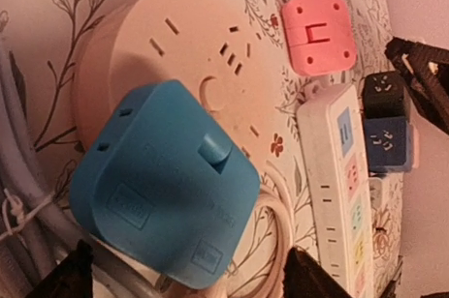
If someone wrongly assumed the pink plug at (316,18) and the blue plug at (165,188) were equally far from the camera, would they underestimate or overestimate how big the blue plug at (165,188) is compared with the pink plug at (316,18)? overestimate
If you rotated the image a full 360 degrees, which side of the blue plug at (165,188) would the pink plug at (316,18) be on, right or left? right
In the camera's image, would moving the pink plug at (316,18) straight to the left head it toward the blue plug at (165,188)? yes
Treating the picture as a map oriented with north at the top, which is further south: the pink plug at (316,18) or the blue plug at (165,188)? the blue plug
